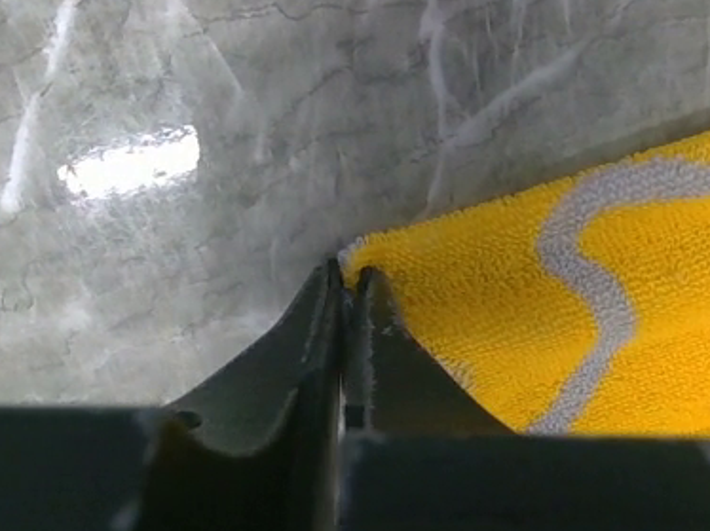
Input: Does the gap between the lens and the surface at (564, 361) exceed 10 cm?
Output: yep
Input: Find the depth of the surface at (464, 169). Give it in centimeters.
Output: 14.2 cm, roughly.
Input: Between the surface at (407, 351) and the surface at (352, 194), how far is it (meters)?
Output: Roughly 0.050 m in a straight line.
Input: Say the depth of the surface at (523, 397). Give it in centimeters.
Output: About 16.7 cm.
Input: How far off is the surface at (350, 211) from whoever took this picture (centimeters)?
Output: Somewhere near 14.6 cm.
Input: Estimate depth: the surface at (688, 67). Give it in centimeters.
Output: The camera is 13.3 cm from the surface at (688, 67).
